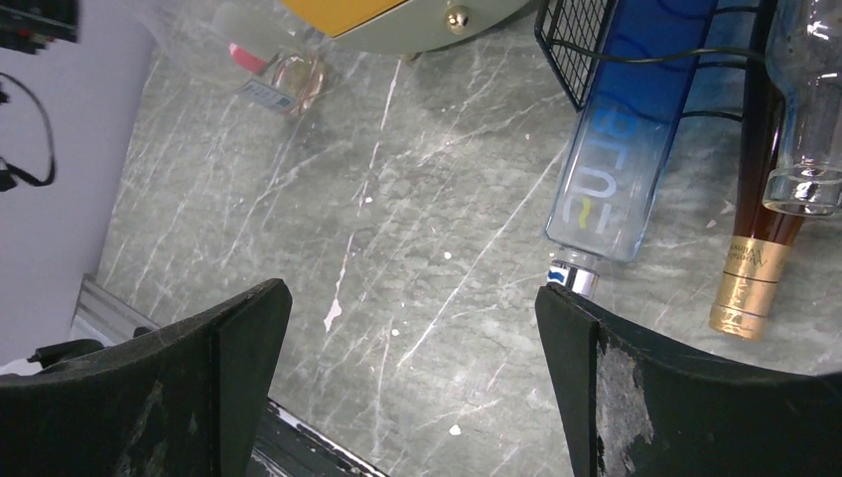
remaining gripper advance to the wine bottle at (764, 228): 9.0cm
